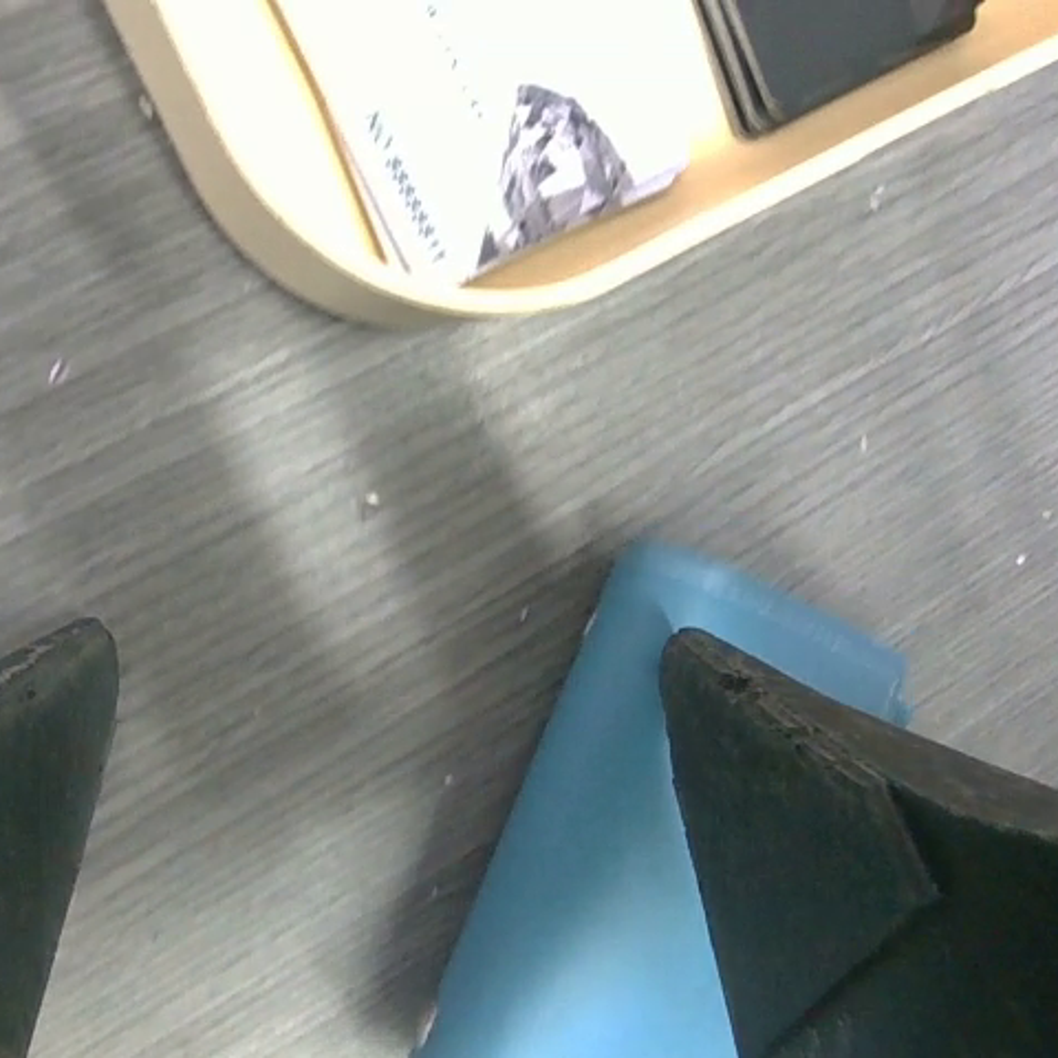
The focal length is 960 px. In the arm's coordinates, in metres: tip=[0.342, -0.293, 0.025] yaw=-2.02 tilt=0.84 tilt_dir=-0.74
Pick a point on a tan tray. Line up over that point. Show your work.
Tan tray: pixel (272, 203)
Spot straight below the gripper: (359, 634)
Error right in the image ≈ -0.023 m
Error up in the image ≈ 0.059 m
Image right, in the arm's axes = (cos(yaw), sin(yaw)) = (cos(-2.02), sin(-2.02)) = (-0.434, -0.901)
Image up, in the arm's axes = (-sin(yaw), cos(yaw)) = (0.901, -0.434)
Move = error right * image right + error up * image up = -0.023 * (-0.434, -0.901) + 0.059 * (0.901, -0.434) = (0.063, -0.005) m
Target = tip + move = (0.342, -0.293) + (0.063, -0.005) = (0.405, -0.298) m
Length of the move = sqrt(0.063^2 + (-0.005)^2) = 0.063 m
Lined up to begin with (within 0.02 m)? 0.063 >= 0.02, so no
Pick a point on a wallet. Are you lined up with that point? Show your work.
Wallet: pixel (805, 49)
Spot straight below the gripper: (359, 634)
Error right in the image ≈ 0.079 m
Error up in the image ≈ 0.103 m
Image right, in the arm's axes = (cos(yaw), sin(yaw)) = (cos(-2.02), sin(-2.02)) = (-0.434, -0.901)
Image up, in the arm's axes = (-sin(yaw), cos(yaw)) = (0.901, -0.434)
Move = error right * image right + error up * image up = 0.079 * (-0.434, -0.901) + 0.103 * (0.901, -0.434) = (0.059, -0.116) m
Target = tip + move = (0.342, -0.293) + (0.059, -0.116) = (0.401, -0.409) m
Length of the move = sqrt(0.059^2 + (-0.116)^2) = 0.130 m
Lined up (within 0.02 m)? 0.130 >= 0.02, so no
